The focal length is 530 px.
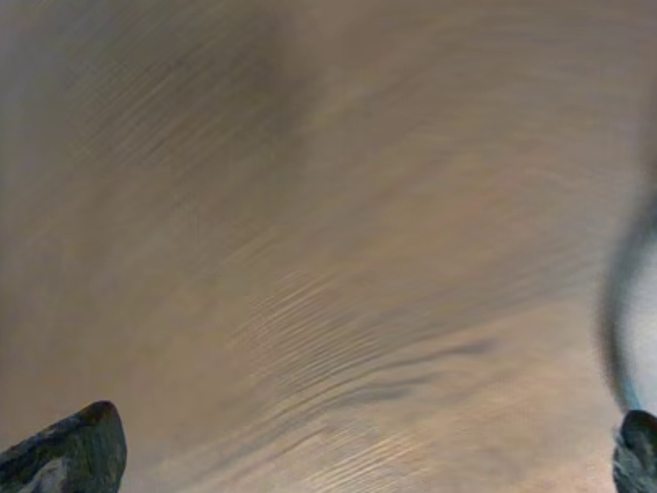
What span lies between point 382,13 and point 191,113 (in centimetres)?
11.3

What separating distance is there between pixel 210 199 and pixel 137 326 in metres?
0.092

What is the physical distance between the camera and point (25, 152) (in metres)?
0.326

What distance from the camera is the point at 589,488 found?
245 mm

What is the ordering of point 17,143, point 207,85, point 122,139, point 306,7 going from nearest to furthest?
point 306,7, point 207,85, point 122,139, point 17,143

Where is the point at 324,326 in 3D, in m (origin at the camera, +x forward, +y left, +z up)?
(0.279, 0.001, -0.042)

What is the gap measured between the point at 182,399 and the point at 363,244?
14.6 cm

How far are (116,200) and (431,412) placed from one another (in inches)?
8.25

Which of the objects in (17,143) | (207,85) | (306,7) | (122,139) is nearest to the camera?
(306,7)

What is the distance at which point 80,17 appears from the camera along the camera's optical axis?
299 mm

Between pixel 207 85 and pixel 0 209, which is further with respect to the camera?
pixel 0 209

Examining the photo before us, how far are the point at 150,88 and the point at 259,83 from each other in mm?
64

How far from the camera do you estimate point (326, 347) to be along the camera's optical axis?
280mm

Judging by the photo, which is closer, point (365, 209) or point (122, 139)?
point (365, 209)

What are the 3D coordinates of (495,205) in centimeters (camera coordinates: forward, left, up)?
(24.0, -7.8, 1.9)

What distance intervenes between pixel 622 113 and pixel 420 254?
0.359 ft

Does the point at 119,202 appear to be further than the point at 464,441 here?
Yes

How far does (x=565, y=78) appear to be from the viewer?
0.729 ft

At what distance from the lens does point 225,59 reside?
0.275 metres

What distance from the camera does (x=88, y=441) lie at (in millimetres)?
87

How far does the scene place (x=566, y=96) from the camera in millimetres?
223

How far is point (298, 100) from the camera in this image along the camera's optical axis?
0.869ft

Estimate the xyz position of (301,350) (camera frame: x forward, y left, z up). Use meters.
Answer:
(0.286, 0.014, -0.056)
